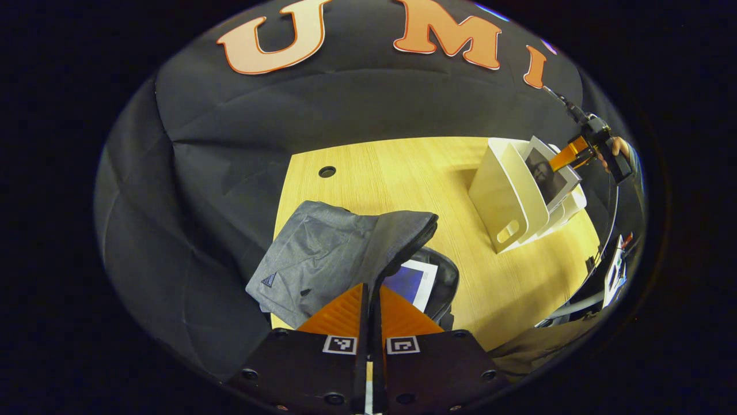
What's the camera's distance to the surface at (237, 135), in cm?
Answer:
approx. 47.0 cm
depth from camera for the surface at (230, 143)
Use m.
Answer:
approx. 0.490 m
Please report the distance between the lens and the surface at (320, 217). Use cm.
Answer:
approx. 43.1 cm
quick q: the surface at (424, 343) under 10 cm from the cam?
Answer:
yes
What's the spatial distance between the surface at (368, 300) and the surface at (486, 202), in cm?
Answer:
approx. 43.4 cm
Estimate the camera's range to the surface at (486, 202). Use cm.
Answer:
approx. 40.5 cm
